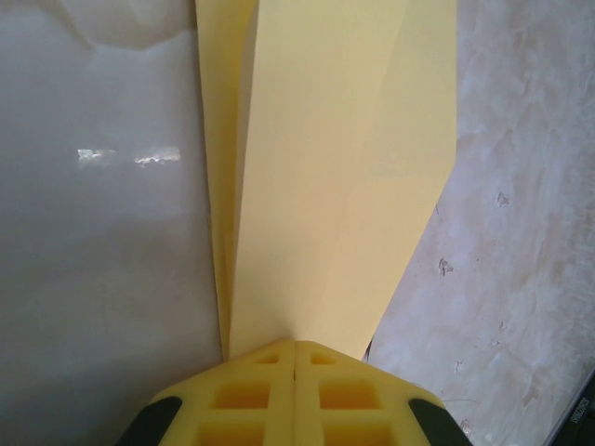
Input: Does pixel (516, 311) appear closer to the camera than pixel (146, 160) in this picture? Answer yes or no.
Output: No.
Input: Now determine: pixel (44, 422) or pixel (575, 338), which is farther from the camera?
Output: pixel (575, 338)
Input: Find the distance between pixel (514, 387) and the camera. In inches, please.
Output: 8.7
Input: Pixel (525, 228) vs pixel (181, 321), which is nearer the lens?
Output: pixel (181, 321)
